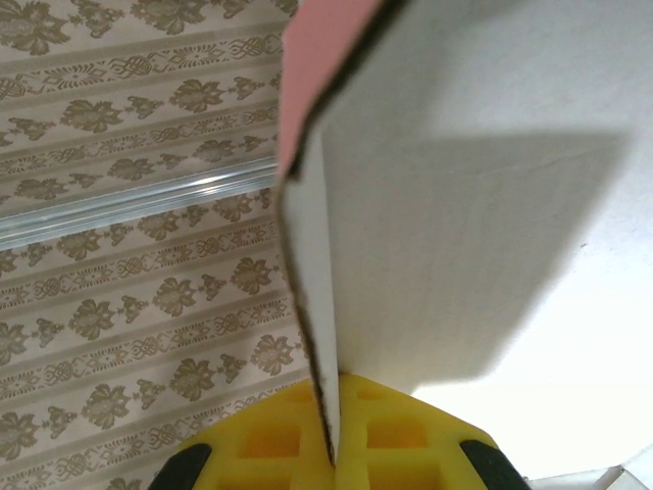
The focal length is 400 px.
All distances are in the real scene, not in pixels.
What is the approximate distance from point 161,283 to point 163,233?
0.09 meters

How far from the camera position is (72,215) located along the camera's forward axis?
67.9 centimetres

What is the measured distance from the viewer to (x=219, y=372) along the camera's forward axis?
2.159 feet

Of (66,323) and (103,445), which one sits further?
(66,323)

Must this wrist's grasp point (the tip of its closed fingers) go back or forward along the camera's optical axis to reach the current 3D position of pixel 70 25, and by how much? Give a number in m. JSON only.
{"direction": "forward", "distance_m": 0.291}

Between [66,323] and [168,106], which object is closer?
[168,106]

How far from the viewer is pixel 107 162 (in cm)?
60.6

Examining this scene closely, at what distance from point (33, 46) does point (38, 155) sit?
7.85 inches

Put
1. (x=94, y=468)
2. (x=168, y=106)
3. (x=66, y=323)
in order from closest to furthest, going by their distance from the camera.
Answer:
1. (x=168, y=106)
2. (x=94, y=468)
3. (x=66, y=323)

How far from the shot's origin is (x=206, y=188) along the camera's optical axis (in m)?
0.73

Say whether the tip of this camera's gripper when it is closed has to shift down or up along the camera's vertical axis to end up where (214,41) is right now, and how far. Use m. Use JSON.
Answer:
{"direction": "up", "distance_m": 0.269}

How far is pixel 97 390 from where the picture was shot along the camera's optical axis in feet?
2.06

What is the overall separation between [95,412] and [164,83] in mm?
510

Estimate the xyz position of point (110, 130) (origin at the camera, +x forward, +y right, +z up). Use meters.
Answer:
(0.541, -0.300, 0.157)

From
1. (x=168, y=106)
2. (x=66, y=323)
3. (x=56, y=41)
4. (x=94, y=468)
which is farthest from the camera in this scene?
(x=66, y=323)

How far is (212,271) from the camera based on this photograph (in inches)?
27.72

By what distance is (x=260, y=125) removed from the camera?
640 millimetres

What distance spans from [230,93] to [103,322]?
429 millimetres

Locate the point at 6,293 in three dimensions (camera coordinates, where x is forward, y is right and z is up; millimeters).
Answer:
(653, -536, -81)

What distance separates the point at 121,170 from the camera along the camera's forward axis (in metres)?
0.64

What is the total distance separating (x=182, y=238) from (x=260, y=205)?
6.03 inches

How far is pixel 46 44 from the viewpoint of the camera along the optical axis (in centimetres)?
39.5

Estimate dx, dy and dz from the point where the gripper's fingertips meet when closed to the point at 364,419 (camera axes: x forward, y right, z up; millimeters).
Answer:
(-23, 5, 5)

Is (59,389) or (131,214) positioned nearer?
(59,389)

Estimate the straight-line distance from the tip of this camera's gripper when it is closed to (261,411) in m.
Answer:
0.03

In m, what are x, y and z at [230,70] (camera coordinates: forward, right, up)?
(0.507, -0.127, 0.222)

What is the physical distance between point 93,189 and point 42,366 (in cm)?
29.7
